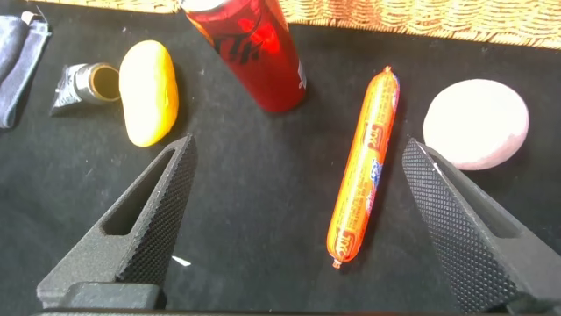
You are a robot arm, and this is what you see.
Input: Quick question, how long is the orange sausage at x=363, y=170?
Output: 17.2cm end to end.
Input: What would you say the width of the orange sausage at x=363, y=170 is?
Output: Looks like 2.7cm.
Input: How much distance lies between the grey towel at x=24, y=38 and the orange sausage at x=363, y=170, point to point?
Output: Looks like 53.0cm.
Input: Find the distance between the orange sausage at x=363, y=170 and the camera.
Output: 22.8cm, roughly.
